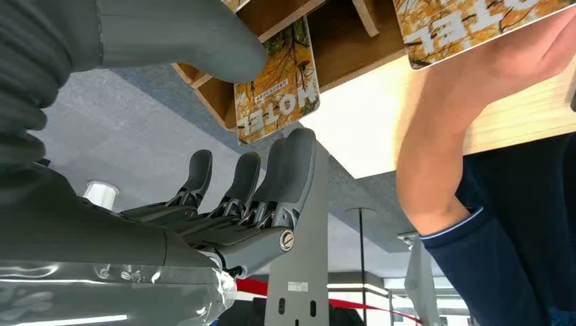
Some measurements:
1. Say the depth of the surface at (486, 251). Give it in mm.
372
